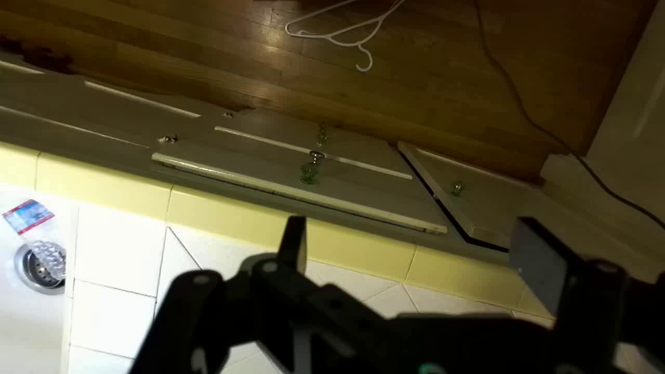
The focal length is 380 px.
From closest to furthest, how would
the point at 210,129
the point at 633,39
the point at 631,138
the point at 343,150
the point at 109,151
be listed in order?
1. the point at 109,151
2. the point at 210,129
3. the point at 343,150
4. the point at 631,138
5. the point at 633,39

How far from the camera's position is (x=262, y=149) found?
0.681 m

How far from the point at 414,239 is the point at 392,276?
5.6 centimetres

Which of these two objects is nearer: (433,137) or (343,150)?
(343,150)

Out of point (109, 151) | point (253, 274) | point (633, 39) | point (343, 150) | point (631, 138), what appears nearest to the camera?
point (253, 274)

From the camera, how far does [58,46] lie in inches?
43.35

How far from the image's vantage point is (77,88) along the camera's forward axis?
0.780 m

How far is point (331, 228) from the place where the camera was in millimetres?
446

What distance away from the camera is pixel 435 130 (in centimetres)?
115.8

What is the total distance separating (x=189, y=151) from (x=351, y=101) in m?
0.666

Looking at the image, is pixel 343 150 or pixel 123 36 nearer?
pixel 343 150

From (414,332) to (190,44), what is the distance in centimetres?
118.2

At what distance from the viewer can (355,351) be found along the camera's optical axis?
77mm

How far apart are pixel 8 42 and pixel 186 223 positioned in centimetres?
110.6

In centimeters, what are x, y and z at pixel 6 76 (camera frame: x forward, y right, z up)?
(71.6, -61.6, 21.1)

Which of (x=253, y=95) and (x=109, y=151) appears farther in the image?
(x=253, y=95)

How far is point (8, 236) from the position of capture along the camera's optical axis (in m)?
0.580

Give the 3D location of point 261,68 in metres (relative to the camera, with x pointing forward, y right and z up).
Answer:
(1.108, -0.216, 0.348)

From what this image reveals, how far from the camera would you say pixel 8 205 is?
55.4 centimetres

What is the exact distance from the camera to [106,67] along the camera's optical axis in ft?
3.655

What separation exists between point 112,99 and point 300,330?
0.842m

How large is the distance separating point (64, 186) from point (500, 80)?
107.6 centimetres

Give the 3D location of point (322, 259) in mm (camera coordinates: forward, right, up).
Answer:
(455, -15, -85)
